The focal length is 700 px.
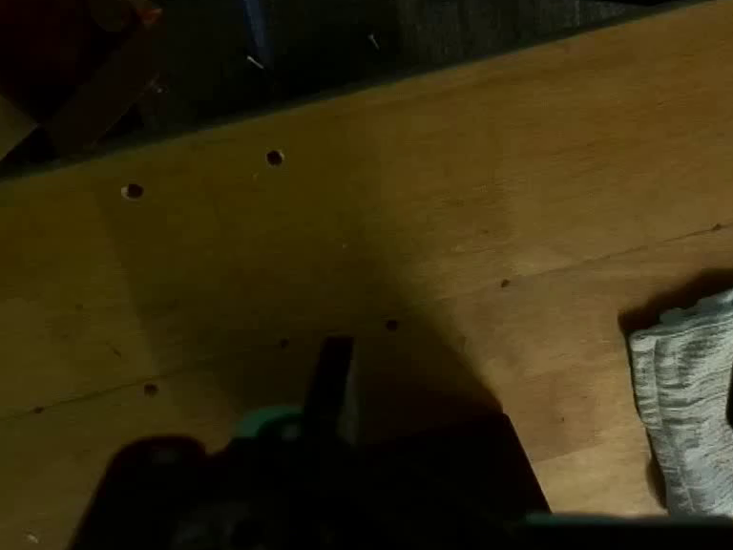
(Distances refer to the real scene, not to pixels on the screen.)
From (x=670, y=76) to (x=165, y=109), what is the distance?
1.050 metres

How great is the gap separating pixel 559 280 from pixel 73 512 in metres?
0.366

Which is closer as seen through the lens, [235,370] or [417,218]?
[417,218]

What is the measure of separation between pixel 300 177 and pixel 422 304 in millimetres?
114

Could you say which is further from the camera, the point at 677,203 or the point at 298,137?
the point at 677,203

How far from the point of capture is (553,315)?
46.3 cm

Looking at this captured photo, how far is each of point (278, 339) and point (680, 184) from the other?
273 mm

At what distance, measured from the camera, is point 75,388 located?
0.457 m

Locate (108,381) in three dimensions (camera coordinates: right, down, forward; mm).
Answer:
(-162, 67, 456)

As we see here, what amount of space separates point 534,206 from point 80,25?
35.57 inches

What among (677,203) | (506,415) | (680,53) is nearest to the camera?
(680,53)

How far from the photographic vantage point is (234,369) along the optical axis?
0.460 metres

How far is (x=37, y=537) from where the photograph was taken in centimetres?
50.6

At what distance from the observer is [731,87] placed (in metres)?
0.404

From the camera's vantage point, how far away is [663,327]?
18.28 inches

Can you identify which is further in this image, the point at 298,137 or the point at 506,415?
the point at 506,415

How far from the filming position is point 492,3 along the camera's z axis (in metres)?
1.254

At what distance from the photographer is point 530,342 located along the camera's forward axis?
0.471 meters

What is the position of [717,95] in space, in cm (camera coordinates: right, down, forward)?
(21.0, -10.7, 40.5)

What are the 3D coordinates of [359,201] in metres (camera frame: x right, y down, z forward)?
(-0.004, -0.044, 0.417)

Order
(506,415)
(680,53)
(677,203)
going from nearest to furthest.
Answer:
(680,53), (677,203), (506,415)

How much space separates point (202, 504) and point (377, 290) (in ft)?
1.114

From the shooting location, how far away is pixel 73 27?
1.079 metres
